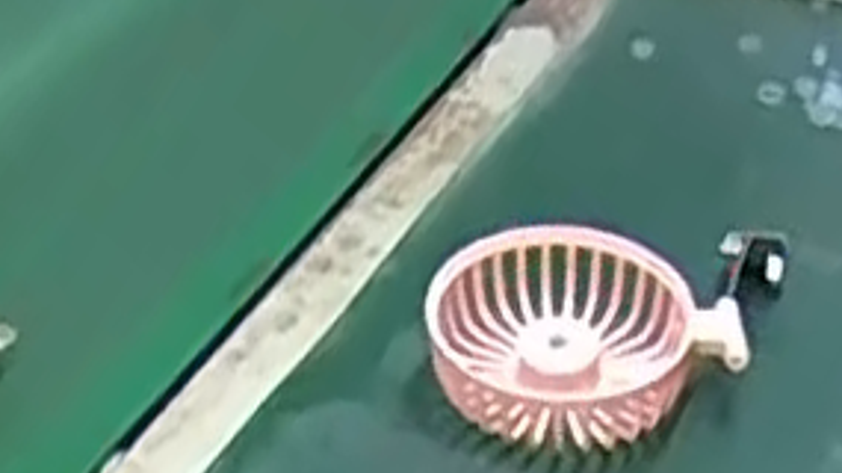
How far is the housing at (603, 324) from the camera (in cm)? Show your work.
Opposite edges: (423, 326), (749, 347)
Real size ~ 11.5 cm
Size in pixels = sqrt((749 - 423)**2 + (347 - 326)**2) = 327 px
Focal length ~ 1760 px
Distance from the camera = focal length * real size / size in pixels = 1760 * 11.5 / 327 = 61.9 cm
